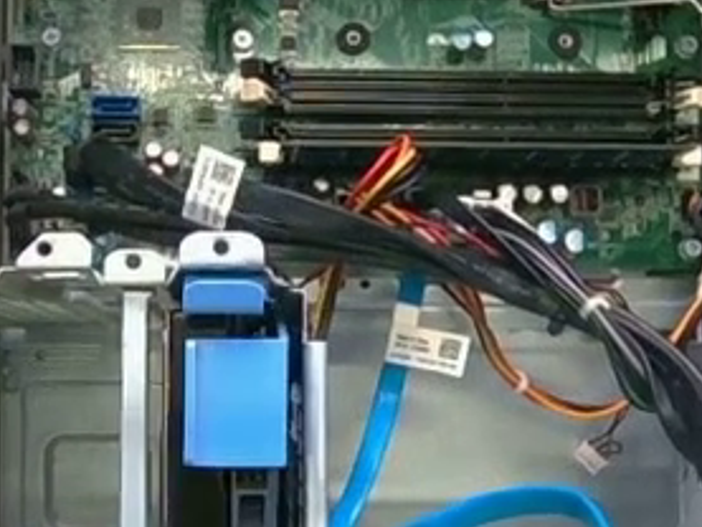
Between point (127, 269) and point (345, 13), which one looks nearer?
point (127, 269)

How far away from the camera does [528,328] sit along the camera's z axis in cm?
36.6

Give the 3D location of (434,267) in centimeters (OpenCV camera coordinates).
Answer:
(2.3, 0.2, 29.3)

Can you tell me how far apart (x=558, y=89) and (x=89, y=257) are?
0.210 metres

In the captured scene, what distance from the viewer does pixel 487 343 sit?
0.331 m

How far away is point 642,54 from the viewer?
373mm

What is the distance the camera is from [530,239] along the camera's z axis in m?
0.305

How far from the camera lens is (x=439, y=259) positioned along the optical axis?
0.953 ft

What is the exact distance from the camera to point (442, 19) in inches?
14.44

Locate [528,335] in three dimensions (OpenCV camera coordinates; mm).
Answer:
(62, 26, 365)

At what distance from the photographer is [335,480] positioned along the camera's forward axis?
1.161 ft

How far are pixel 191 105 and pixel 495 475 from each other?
0.170 m

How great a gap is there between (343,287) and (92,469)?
0.110 m

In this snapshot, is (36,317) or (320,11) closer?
(36,317)

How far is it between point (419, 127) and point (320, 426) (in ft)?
0.518

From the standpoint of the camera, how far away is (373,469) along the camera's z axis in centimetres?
30.1

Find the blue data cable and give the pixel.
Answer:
(475, 510)

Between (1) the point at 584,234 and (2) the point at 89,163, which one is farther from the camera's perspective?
(1) the point at 584,234
